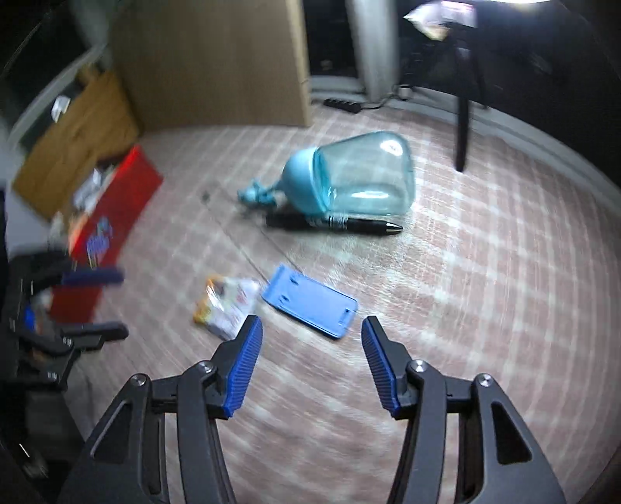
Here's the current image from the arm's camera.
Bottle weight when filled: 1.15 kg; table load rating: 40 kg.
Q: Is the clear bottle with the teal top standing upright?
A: No, it's on its side.
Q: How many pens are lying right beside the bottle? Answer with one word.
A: One
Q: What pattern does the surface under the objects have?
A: A checked grid pattern
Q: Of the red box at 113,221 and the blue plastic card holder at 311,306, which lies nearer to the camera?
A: The blue plastic card holder
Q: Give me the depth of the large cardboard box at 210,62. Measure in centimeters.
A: Approx. 27.5 centimetres
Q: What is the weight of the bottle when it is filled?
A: 1.15 kg
